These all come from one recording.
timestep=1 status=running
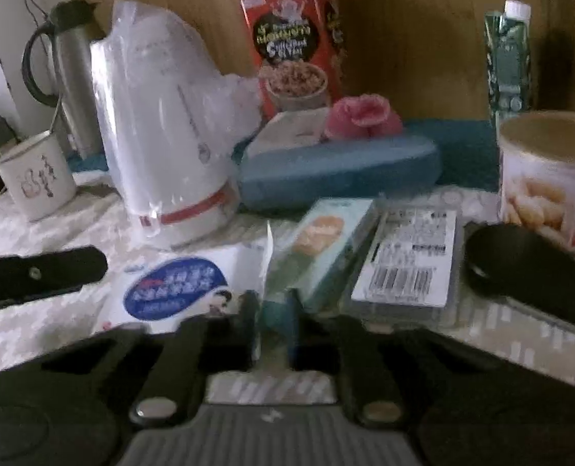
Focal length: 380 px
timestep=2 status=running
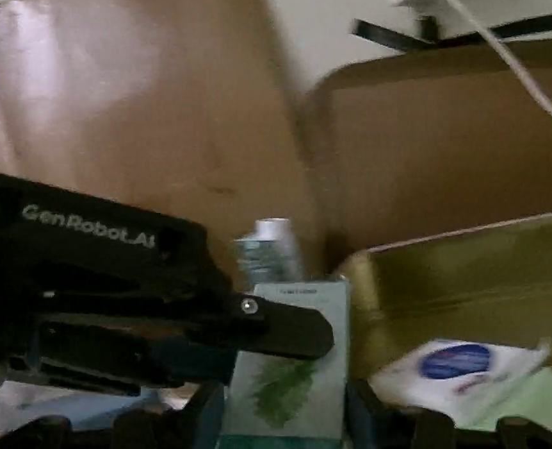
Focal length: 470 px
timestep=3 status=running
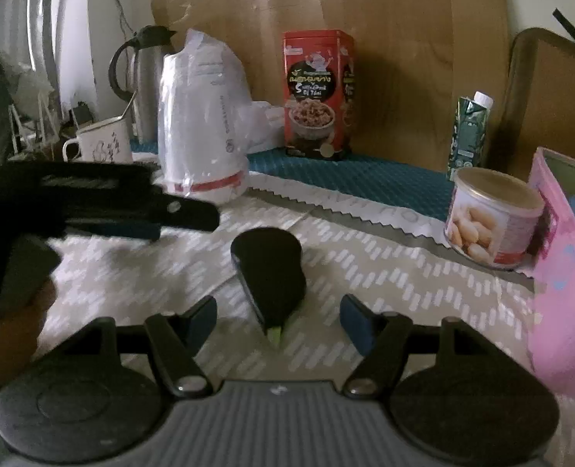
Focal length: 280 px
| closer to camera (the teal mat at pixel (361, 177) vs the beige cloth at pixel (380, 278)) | The beige cloth |
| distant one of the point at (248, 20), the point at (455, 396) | The point at (248, 20) |
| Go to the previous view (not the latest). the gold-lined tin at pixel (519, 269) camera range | 377 millimetres |
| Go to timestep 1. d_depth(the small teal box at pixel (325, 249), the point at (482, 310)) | 36 millimetres |
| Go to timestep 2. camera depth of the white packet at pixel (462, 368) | 263 millimetres |
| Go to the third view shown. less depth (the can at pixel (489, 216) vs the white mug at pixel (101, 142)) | The can |
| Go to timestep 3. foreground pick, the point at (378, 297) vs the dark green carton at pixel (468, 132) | The point at (378, 297) |
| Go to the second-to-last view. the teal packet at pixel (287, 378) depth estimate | 129 millimetres |
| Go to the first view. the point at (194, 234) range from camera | 259 millimetres |
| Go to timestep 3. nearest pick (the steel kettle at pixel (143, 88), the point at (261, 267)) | The point at (261, 267) |
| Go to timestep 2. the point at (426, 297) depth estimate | 416 millimetres |
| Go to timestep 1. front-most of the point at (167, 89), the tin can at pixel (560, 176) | The tin can at pixel (560, 176) |
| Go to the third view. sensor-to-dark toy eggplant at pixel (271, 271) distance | 163 millimetres |
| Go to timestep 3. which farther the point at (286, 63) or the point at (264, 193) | The point at (286, 63) |
